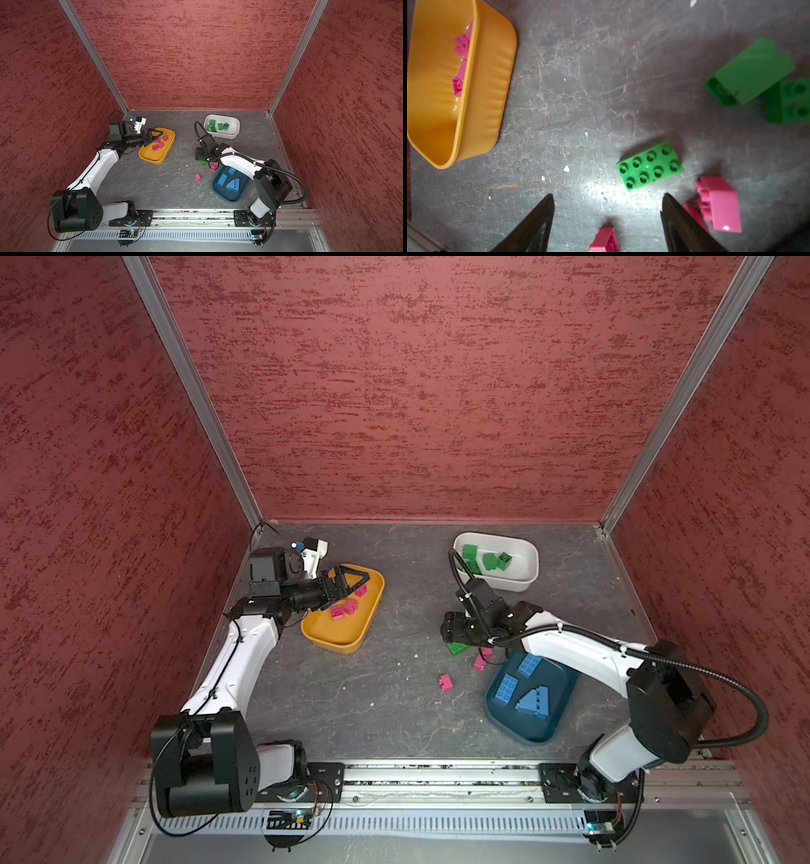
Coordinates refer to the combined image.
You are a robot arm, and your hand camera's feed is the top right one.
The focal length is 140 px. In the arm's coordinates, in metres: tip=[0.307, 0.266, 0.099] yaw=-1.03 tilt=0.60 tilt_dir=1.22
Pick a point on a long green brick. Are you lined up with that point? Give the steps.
Long green brick: pixel (649, 166)
Where the gripper would land if lowered vertically: (628, 170)
Gap right in the image: about 0.022 m
Gap up in the image: about 0.006 m
Image right, in the arm's axes = (cos(yaw), sin(yaw)) = (cos(-1.03), sin(-1.03)) = (0.515, -0.857)
Image up, in the arm's axes = (-sin(yaw), cos(yaw)) = (0.857, 0.515)
Move = gap right * image right + gap up * image up = 0.022 * (0.515, -0.857) + 0.006 * (0.857, 0.515) = (0.016, -0.016) m
New position = tip + move = (0.307, 0.266) + (0.016, -0.016) = (0.323, 0.250) m
Distance to move = sqrt(0.016^2 + (-0.016)^2) = 0.023 m
Lined up (within 0.02 m)? 0.023 >= 0.02, so no
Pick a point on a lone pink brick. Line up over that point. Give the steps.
Lone pink brick: pixel (604, 239)
Where the gripper would land if lowered vertically: (628, 170)
Gap right in the image: about -0.029 m
Gap up in the image: about -0.081 m
Image right, in the arm's axes = (cos(yaw), sin(yaw)) = (cos(-1.03), sin(-1.03)) = (0.515, -0.857)
Image up, in the arm's axes = (-sin(yaw), cos(yaw)) = (0.857, 0.515)
Move = gap right * image right + gap up * image up = -0.029 * (0.515, -0.857) + (-0.081) * (0.857, 0.515) = (-0.084, -0.017) m
New position = tip + move = (0.307, 0.266) + (-0.084, -0.017) = (0.223, 0.249) m
Distance to move = sqrt((-0.084)^2 + (-0.017)^2) = 0.086 m
Lined up to begin with (within 0.02 m)? 0.086 >= 0.02, so no
